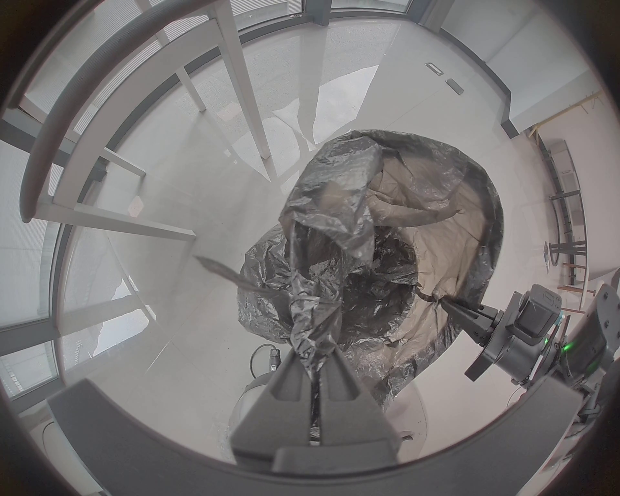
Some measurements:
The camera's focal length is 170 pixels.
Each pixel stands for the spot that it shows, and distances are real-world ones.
What distance separates the spot at pixel (198, 121) from the spot at pixel (190, 355)?
About 82.8cm.
How far back from the lens is the spot at pixel (279, 161)?
46.3cm from the camera.
How far apart, point to point, are the spot at pixel (180, 216) and the spot at pixel (207, 265)?
Around 18.3cm, point to point.
